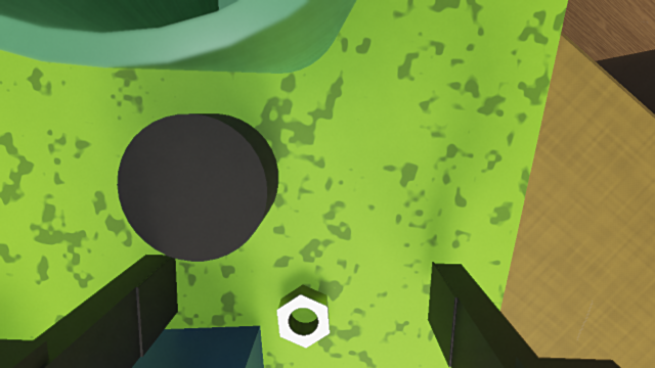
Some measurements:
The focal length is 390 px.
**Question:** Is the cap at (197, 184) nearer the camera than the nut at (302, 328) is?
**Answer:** Yes

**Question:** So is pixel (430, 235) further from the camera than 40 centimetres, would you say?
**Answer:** No

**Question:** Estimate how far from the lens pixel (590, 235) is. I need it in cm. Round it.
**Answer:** 16 centimetres

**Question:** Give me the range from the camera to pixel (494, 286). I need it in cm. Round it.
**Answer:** 16 centimetres

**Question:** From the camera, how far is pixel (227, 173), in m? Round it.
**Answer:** 0.13 metres

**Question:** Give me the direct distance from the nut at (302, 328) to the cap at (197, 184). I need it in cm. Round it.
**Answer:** 7 centimetres

